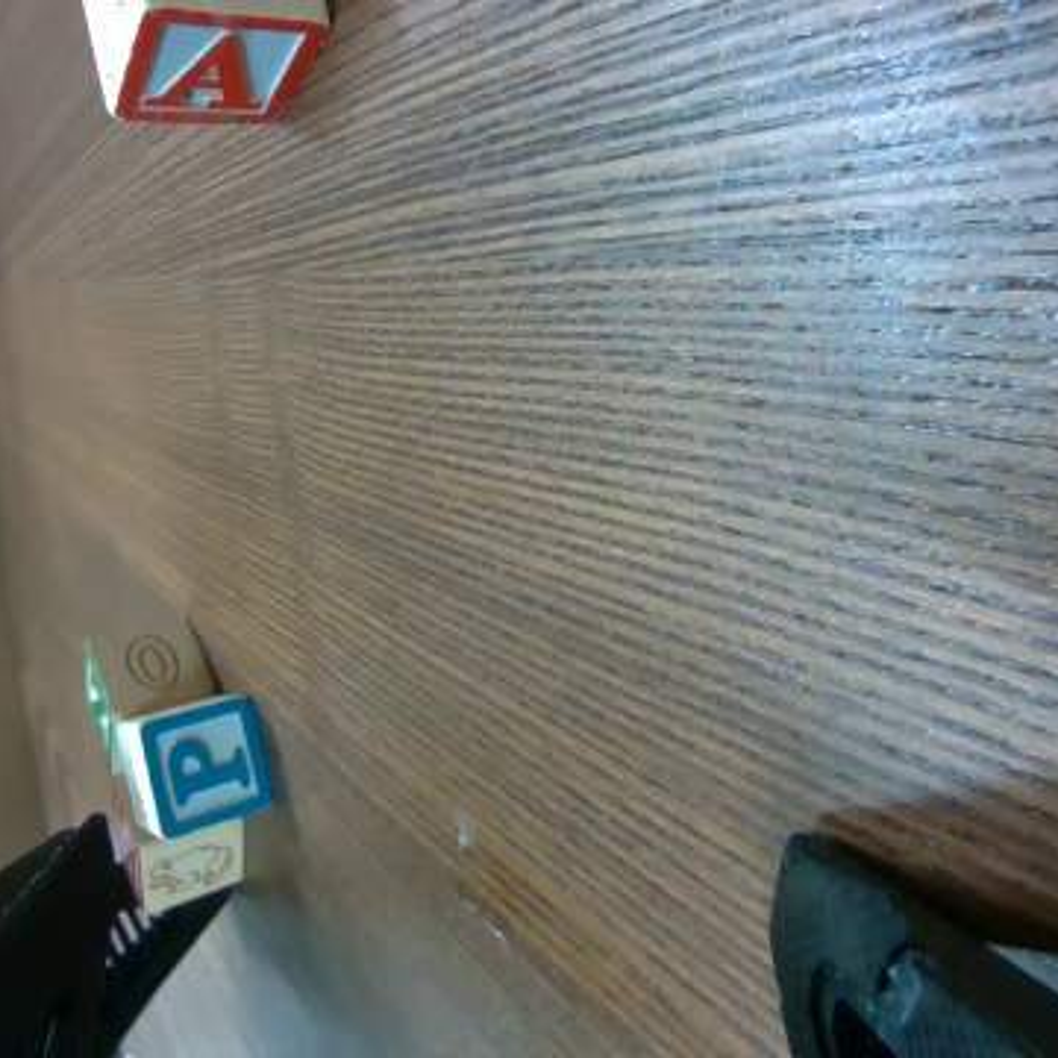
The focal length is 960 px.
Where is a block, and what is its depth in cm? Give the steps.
Pixel: (201, 60)
Endpoints: (95, 61), (312, 61)
Size in the image = 312 - 95 = 217 px
True size ≈ 3.4 cm
Depth = focal length · true size / size in the image = 960 · 3.4 / 217 = 15.0 cm
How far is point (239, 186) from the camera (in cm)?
18.7
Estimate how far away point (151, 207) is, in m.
0.239
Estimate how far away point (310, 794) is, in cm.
21.7
